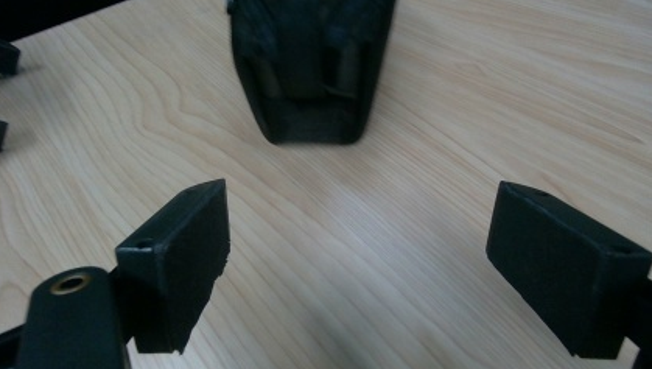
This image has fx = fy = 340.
### Need the farther of pixel x=383, y=105 and the pouch at x=310, y=61 from the camera.
Pixel x=383, y=105

### Need the farther of pixel x=534, y=125 and pixel x=203, y=349 from the camera.
Pixel x=534, y=125

### Need the farther of pixel x=392, y=45 and pixel x=307, y=117 from the camera.
Pixel x=392, y=45

### Checking: how far is pixel x=430, y=237 from my camera right now (cm)?
Approx. 15.4 centimeters

